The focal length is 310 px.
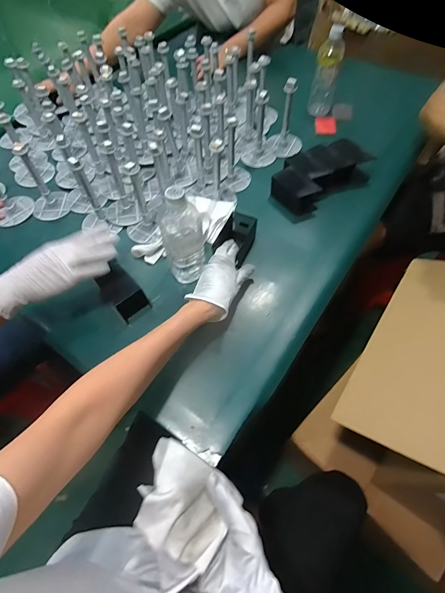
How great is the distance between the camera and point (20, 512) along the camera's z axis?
0.258 m

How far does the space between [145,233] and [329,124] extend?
61.5cm

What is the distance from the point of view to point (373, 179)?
2.519 ft

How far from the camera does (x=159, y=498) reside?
357 mm

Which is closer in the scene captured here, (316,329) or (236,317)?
(236,317)

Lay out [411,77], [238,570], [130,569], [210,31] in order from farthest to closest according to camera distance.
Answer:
[210,31]
[411,77]
[130,569]
[238,570]

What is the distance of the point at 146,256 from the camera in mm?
649

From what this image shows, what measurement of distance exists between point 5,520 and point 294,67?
1.639 m

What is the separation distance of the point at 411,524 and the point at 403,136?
958mm

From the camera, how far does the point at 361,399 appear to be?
61.8 cm

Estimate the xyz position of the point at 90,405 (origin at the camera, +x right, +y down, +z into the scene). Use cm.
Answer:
(-15.0, 12.4, 35.7)

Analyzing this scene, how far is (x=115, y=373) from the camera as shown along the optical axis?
385mm

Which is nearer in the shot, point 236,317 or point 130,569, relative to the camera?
point 130,569

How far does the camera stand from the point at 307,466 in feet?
3.174

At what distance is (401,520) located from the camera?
73.4 centimetres

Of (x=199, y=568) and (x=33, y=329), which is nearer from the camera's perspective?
(x=199, y=568)

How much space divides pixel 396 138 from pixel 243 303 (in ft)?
2.150

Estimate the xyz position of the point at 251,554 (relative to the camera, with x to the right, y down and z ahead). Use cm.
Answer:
(3.2, 28.0, 33.9)

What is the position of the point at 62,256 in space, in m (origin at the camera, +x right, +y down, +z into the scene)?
(-0.259, -0.065, 0.505)

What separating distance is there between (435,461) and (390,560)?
346mm

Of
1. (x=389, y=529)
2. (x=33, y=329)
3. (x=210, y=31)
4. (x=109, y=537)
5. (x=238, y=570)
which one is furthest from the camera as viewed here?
(x=210, y=31)

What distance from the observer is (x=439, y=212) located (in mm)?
853

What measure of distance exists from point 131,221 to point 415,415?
687 mm
